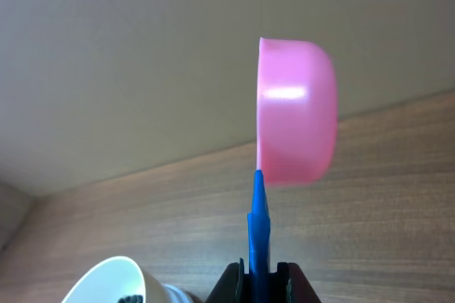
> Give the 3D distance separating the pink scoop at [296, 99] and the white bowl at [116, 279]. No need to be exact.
37 cm
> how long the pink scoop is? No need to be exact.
7 cm
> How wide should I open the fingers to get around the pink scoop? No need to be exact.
4 cm
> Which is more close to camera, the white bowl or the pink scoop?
the pink scoop
